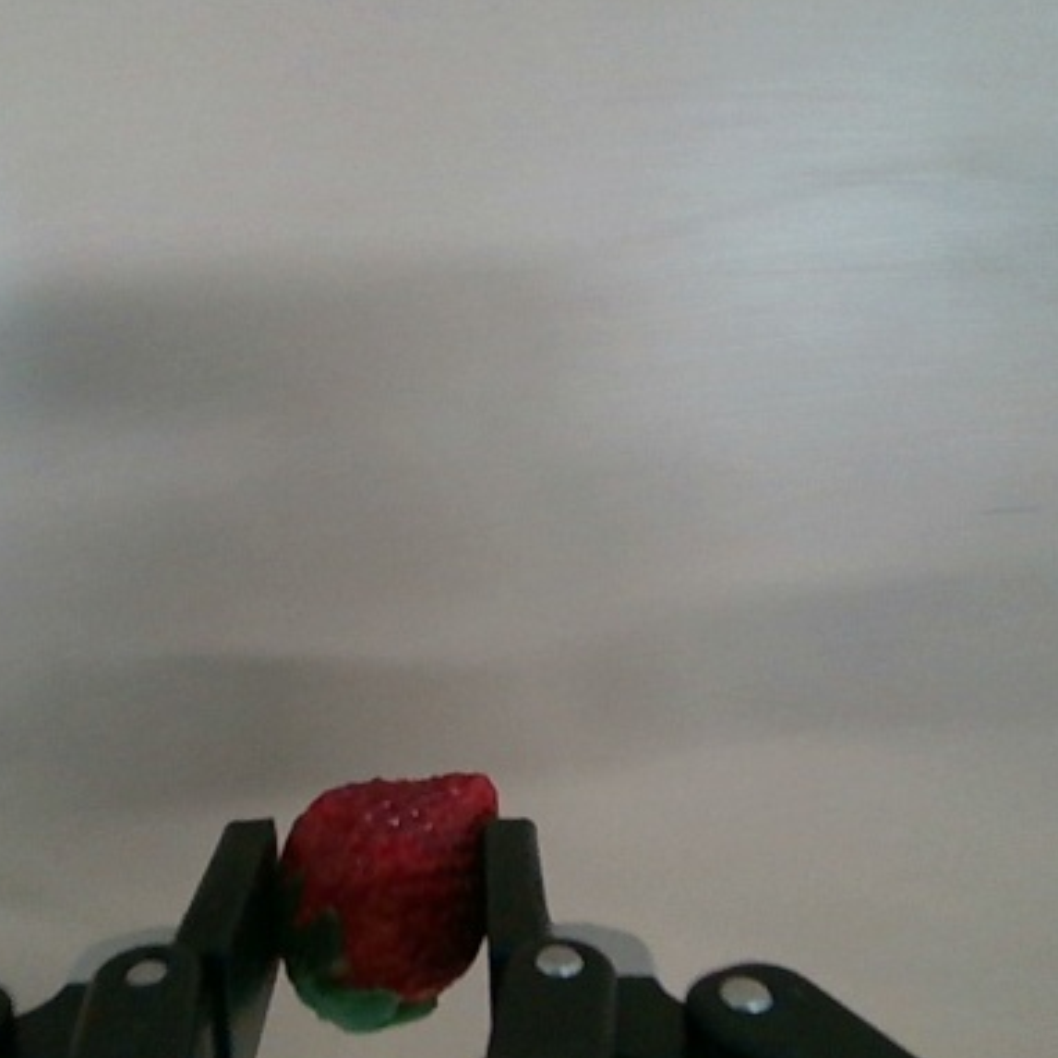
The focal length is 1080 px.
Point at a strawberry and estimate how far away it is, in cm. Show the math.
Location: (386, 893)
Edge pixels: (387, 779), (387, 1026)
Size in pixels = 1026 − 779 = 247 px
Real size ≈ 3.3 cm
Distance from the camera = focal length × real size ÷ size in pixels = 1080 × 3.3 ÷ 247 = 14.4 cm
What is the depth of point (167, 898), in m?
0.252
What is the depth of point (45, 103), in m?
0.218
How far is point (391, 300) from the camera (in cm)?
22.4
